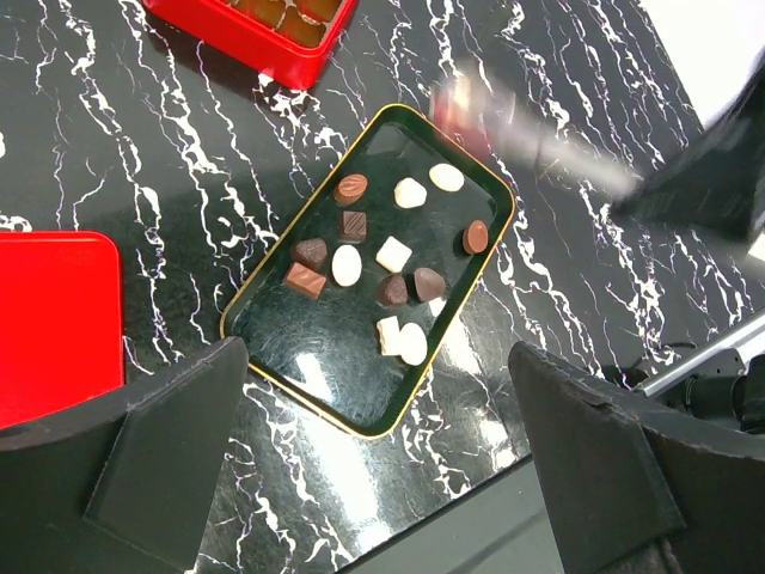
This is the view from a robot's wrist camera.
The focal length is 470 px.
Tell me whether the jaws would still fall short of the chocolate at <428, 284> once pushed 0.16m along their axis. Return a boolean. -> true
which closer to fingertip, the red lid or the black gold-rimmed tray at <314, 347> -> black gold-rimmed tray
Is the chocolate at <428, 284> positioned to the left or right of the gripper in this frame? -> right
